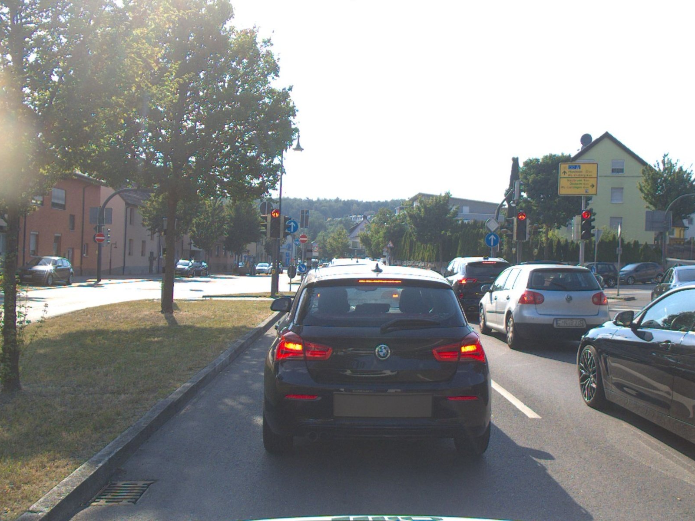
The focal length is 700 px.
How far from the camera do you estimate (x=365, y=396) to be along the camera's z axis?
190 inches

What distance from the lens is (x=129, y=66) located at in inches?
250

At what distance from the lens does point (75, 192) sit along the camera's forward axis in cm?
5102

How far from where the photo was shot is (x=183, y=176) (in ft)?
50.0

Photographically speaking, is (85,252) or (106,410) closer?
(106,410)

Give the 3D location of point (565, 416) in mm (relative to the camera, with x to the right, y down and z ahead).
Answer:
(2177, 1486, 6998)

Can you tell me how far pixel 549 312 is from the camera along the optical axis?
12.0m

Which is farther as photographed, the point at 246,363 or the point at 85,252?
the point at 85,252

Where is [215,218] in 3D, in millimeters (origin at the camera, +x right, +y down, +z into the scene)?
(-14470, -4438, 76827)

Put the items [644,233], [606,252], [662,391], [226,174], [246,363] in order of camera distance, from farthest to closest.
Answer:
[644,233]
[606,252]
[226,174]
[246,363]
[662,391]

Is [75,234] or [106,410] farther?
[75,234]

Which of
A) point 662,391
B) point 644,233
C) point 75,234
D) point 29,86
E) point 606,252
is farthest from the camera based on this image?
point 644,233

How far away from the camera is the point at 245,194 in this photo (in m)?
17.0

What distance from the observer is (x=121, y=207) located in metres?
60.9

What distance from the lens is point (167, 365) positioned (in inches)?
354

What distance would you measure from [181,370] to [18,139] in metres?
3.26

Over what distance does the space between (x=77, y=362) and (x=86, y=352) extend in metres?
1.10

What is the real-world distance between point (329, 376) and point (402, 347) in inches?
21.6

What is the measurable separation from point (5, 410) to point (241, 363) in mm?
4282

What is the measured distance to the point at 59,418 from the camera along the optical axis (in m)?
6.02

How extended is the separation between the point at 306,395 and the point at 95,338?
8.50 m

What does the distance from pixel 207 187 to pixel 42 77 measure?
31.0 ft

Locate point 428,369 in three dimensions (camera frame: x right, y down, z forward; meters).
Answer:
(0.56, 0.72, 4.86)
